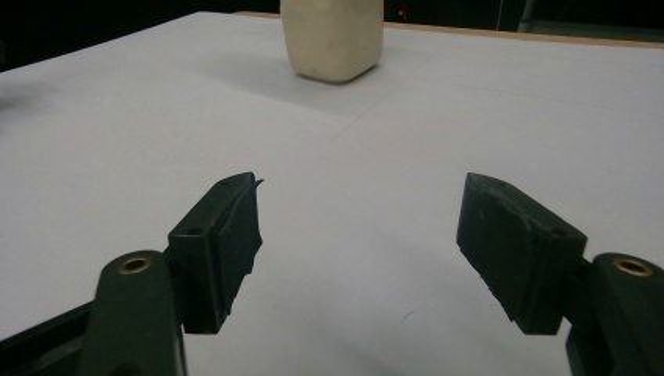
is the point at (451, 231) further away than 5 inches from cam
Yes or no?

yes

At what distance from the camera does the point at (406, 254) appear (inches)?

around 6.6 inches

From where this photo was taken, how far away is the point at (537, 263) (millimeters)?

around 70 millimeters

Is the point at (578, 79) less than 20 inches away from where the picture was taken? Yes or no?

yes

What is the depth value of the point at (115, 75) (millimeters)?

around 409 millimeters

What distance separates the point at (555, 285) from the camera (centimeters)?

around 7.1 centimeters

